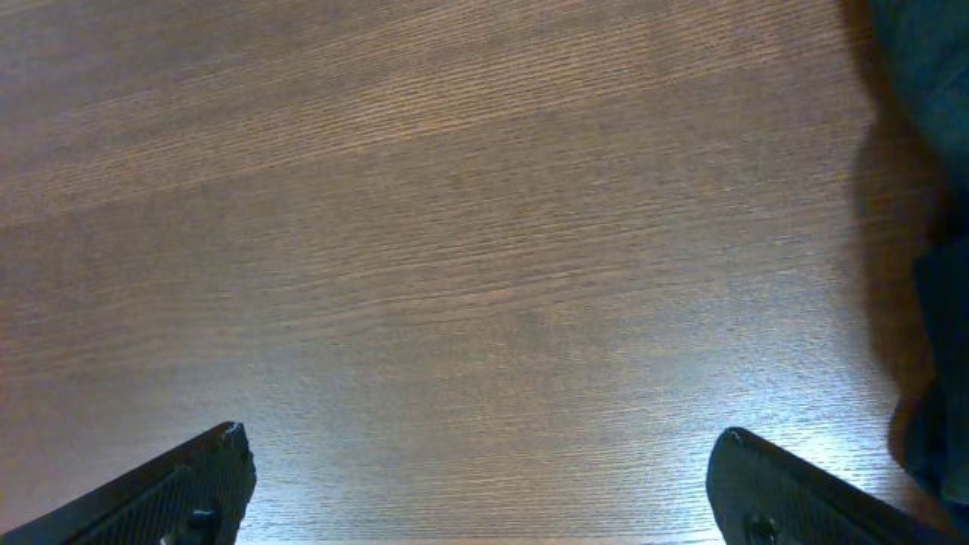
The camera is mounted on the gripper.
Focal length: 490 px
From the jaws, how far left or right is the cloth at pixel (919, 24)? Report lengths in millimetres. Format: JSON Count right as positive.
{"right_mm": 196}

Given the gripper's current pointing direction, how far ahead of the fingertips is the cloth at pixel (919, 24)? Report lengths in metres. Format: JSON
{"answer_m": 0.175}

